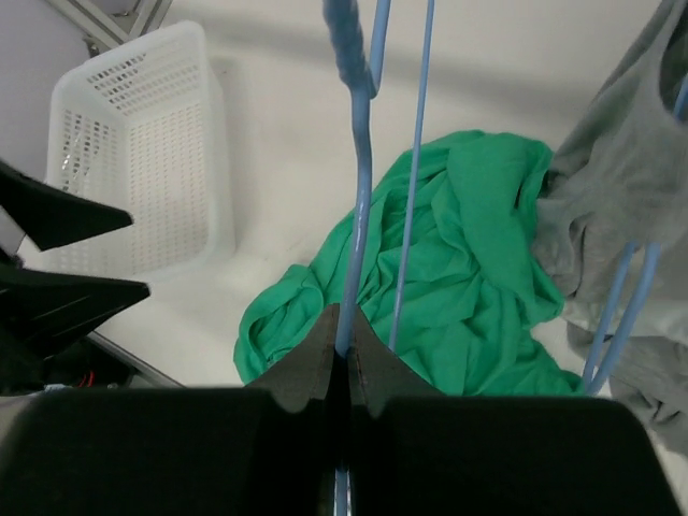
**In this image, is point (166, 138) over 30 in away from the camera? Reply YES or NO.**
NO.

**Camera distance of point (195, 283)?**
Roughly 23.3 in.

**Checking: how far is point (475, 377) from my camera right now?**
Roughly 16.3 in.

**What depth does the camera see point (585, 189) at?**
Roughly 11.1 in.

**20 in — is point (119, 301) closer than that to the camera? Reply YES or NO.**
YES.

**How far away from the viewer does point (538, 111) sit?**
Roughly 19.5 in.

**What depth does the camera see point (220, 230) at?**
Roughly 19.2 in.

